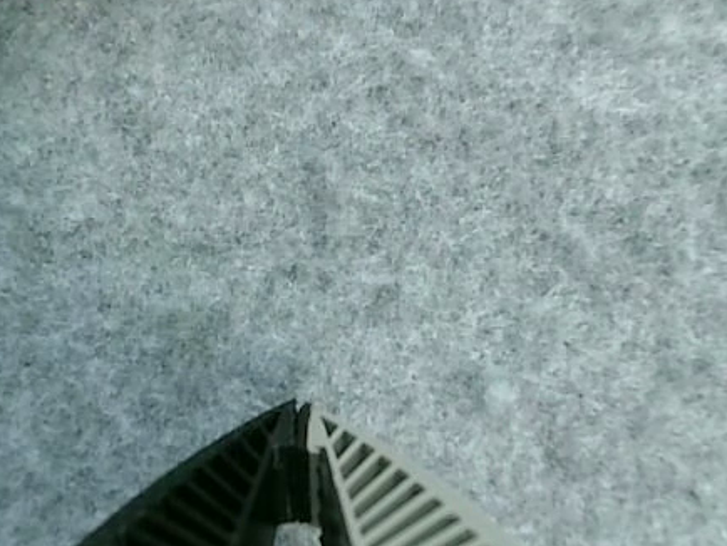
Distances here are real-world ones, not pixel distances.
The segment joining the point at (639, 124) and the point at (158, 208) has a length of 0.088m.
The point at (305, 141) and the point at (287, 186) sit about 0.009m from each other.
The scene depth at the point at (287, 186) is 0.141m.
Looking through the camera, the point at (639, 124) is about 0.142m away.
The z-distance from the camera to the point at (377, 230) is 0.143m.
From the viewpoint of this photo, the point at (226, 386) is 0.137m away.
In this image, the depth of the point at (158, 208) is roughly 0.138m.
The Euclidean distance from the point at (226, 386) to the point at (111, 340) measures 0.022m.
